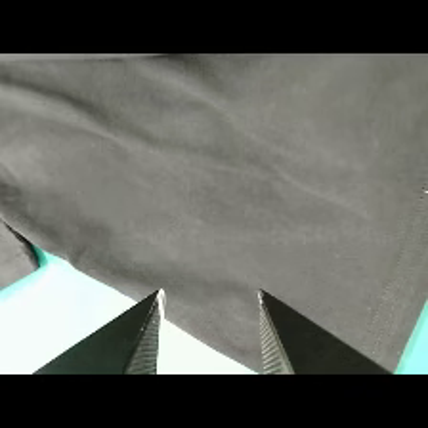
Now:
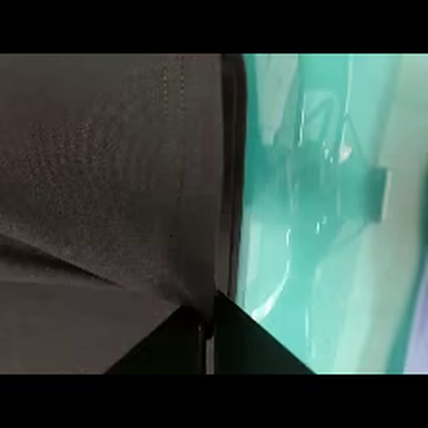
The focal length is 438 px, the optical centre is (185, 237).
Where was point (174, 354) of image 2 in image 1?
on the gripper
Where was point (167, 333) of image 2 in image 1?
on the gripper
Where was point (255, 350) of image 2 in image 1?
on the gripper
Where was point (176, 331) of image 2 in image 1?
on the gripper
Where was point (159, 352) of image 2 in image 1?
on the gripper
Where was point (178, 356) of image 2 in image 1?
on the gripper
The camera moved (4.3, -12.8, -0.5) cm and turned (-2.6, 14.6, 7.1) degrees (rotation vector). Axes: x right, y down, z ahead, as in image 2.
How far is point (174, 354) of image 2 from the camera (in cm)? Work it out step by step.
Match in image 1: it moves with the camera, so can't triangulate
Estimated depth: about 11.3 cm
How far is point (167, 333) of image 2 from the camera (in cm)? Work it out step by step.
Match in image 1: it moves with the camera, so can't triangulate
Estimated depth: about 12.6 cm
